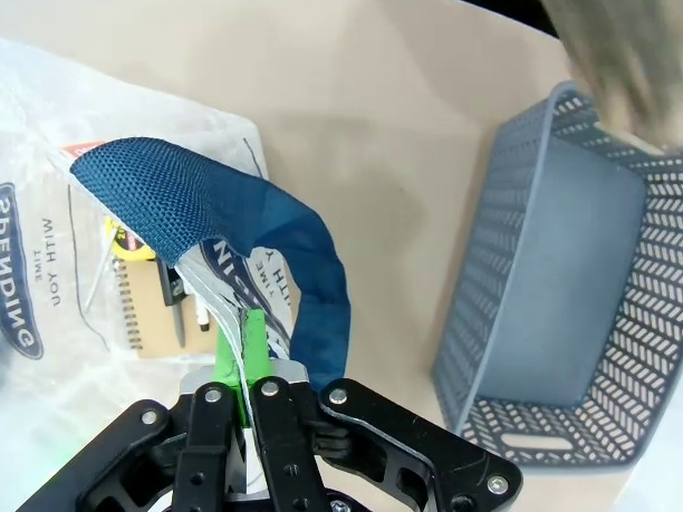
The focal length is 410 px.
[request] Compared with the point at 214,274, is the point at 244,3 closer to the camera? (Y/N)
[reply] N
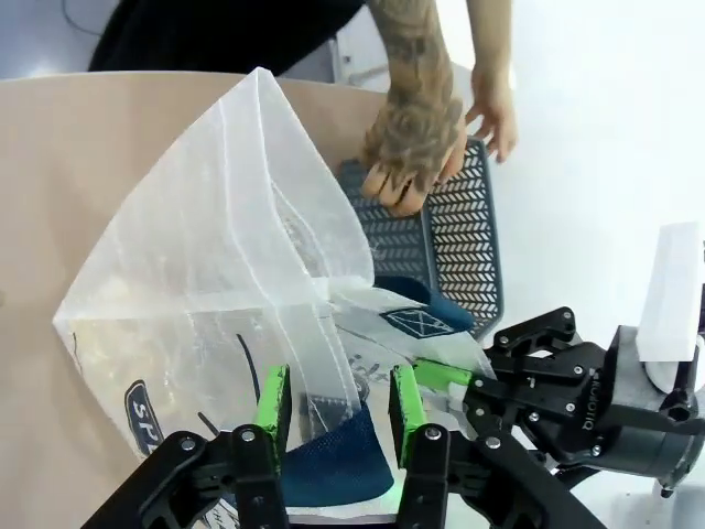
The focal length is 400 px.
[request] Compared with the point at 36,90, is the point at 549,429 closer to the camera? (Y/N)
[reply] Y
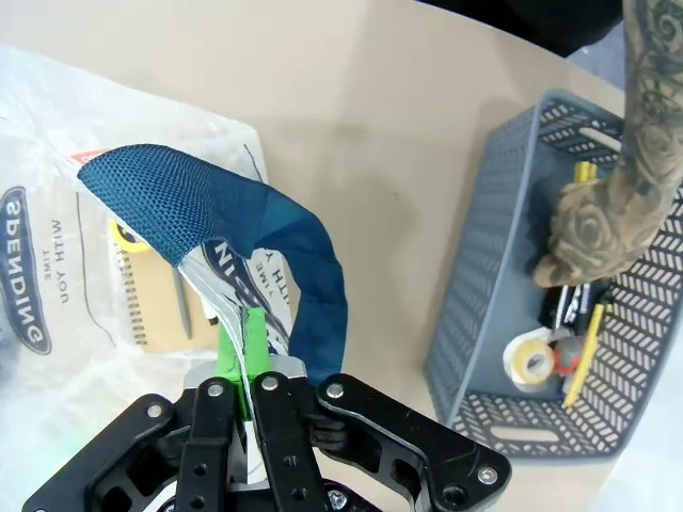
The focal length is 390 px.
[request] Compared with the tape roll located at 528,361, is the notebook located at 161,309 closer to the camera? (Y/N)
[reply] Y
